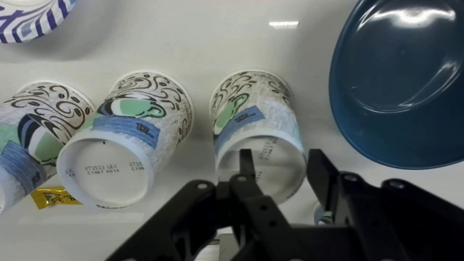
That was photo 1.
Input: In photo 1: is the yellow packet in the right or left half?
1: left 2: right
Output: 1
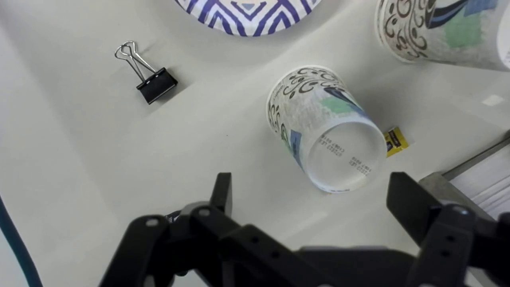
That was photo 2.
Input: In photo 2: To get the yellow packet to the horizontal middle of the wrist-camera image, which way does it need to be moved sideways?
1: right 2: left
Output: 2
